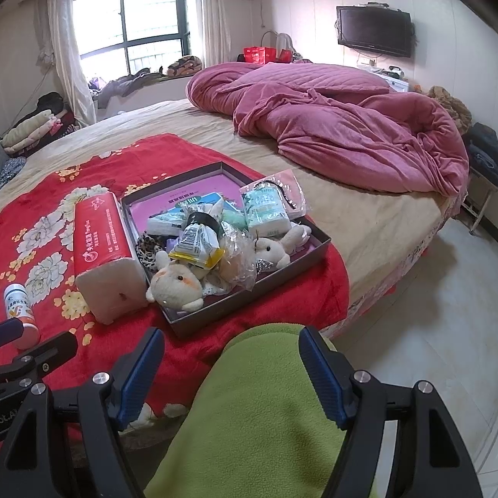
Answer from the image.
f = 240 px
Hooking the plush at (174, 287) and towing it leftward across the picture would take it which way, away from the centre or toward the centre?
A) toward the centre B) away from the centre
B

A rope from the camera is just long enough to reach the green fleece. Would it reach the plush too?
A) no B) yes
A

If you widened the canvas to add room next to the plush on the side away from the green fleece, which edge would you extend, left or right?
A) right B) left
B

If the two were slid sideways, each keeping its distance from the camera, until they overlapped in the picture, which of the plush or the green fleece would be partly hidden?
A) the plush B) the green fleece
A

